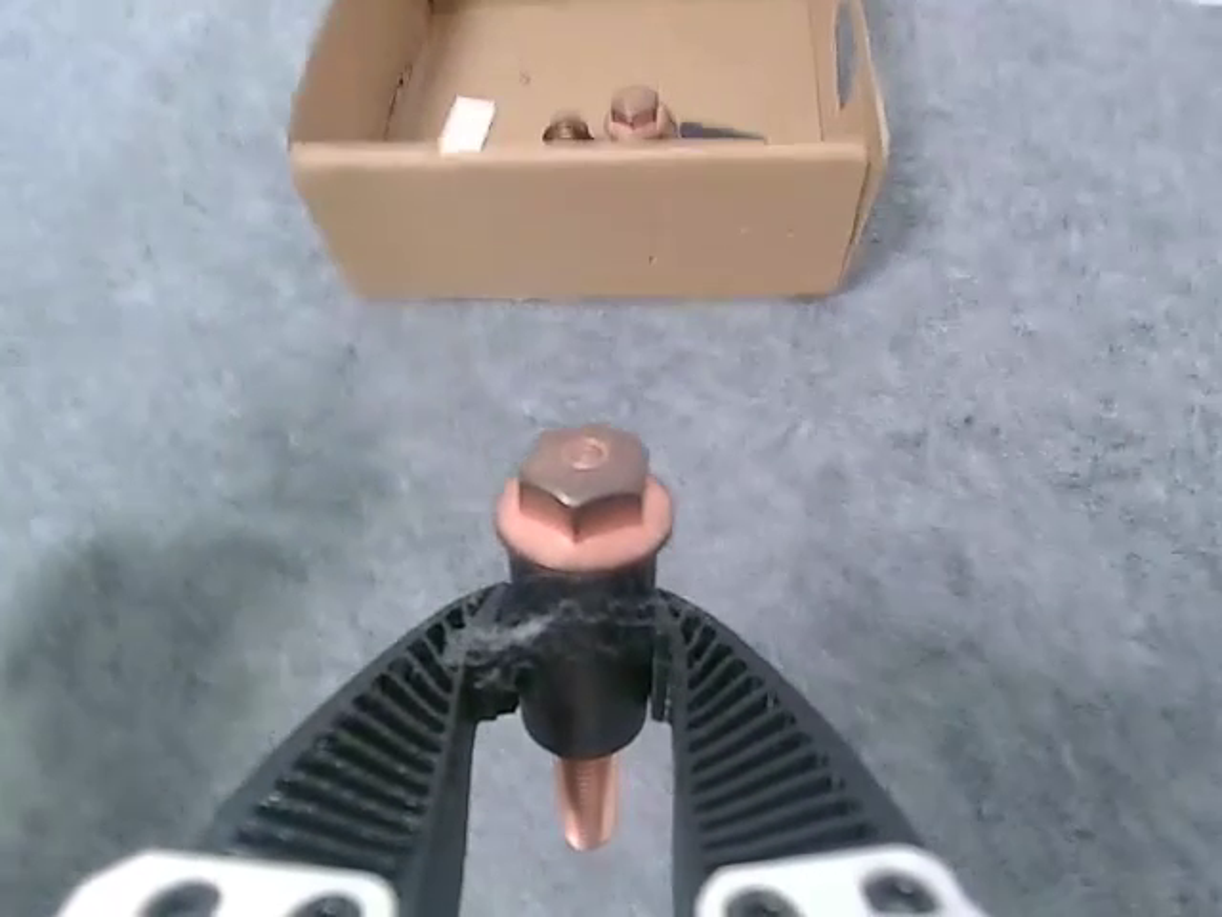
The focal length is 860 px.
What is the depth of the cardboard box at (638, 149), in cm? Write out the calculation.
Actual size ≈ 18.9 cm
Edge pixels: (291, 149), (888, 149)
Size in the image = 888 - 291 = 597 px
Depth = focal length * actual size / size in the image = 860 * 18.9 / 597 = 27.2 cm
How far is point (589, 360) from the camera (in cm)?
31.4
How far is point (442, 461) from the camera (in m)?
0.297
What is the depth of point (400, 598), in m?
0.275
